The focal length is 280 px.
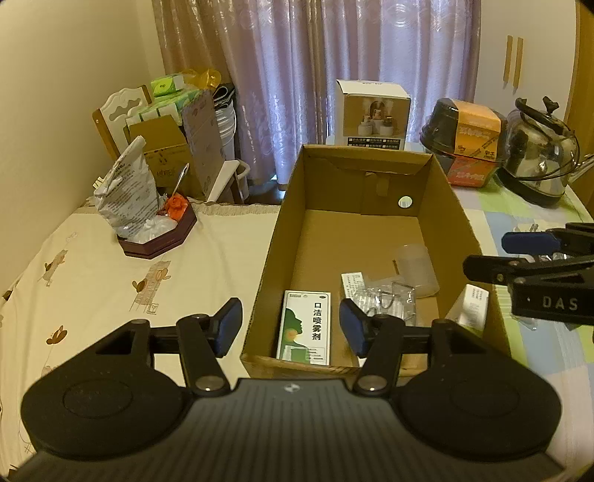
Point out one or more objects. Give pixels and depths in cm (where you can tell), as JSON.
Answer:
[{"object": "translucent cup", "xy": [416, 269], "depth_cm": 36.1}, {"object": "cardboard box", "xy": [282, 223]}]

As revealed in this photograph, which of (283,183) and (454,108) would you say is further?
(283,183)

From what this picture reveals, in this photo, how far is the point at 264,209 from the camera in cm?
94.5

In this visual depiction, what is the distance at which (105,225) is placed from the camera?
37.85 inches

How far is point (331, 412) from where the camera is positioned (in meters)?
0.051

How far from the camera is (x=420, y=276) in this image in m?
0.349

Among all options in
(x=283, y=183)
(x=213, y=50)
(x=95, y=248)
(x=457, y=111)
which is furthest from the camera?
(x=283, y=183)

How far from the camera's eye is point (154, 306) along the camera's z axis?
0.681 metres

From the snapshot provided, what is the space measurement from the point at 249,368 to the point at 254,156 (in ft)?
5.384

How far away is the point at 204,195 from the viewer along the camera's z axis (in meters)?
1.072

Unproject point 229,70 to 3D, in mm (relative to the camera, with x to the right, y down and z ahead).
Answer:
(-353, -946, 1338)

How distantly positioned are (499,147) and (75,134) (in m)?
1.640

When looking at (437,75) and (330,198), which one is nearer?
(330,198)

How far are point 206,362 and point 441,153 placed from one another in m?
0.548

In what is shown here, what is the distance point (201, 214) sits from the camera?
951 mm

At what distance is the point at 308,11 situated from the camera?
102.7 centimetres

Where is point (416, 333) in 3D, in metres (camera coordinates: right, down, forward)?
(0.045, 0.034, 0.088)

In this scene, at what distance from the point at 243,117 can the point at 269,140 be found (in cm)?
22.1
